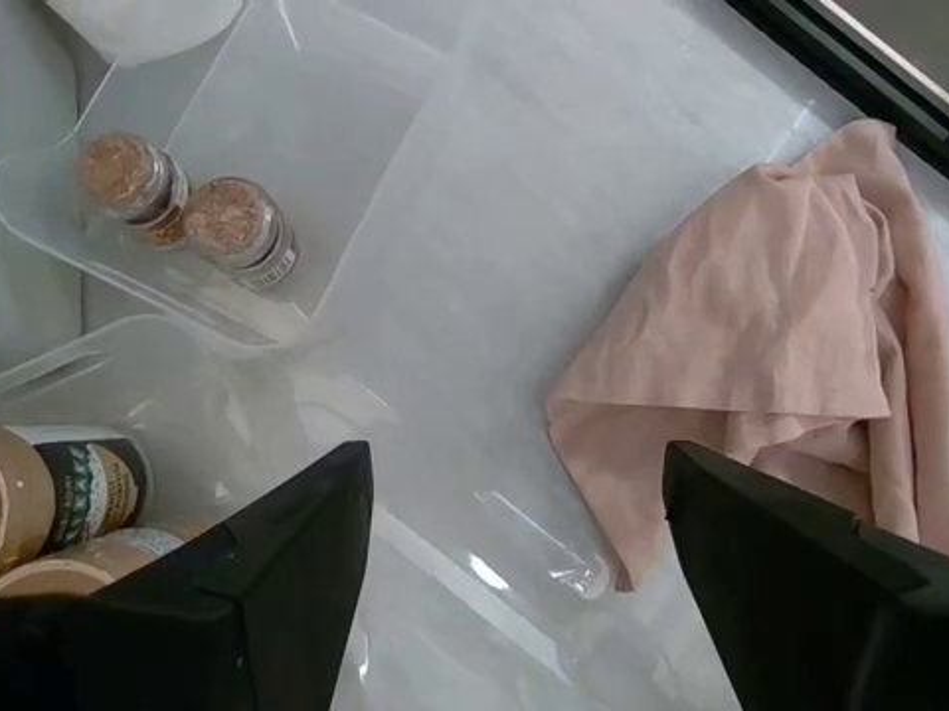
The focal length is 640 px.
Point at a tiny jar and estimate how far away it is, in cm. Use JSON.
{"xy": [240, 236], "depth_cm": 26.6}
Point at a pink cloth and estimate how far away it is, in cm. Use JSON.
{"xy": [766, 354], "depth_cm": 27.5}
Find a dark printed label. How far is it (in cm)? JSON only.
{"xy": [93, 461], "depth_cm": 25.0}
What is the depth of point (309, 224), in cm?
33.2
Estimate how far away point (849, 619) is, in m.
0.063
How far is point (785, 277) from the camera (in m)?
0.279
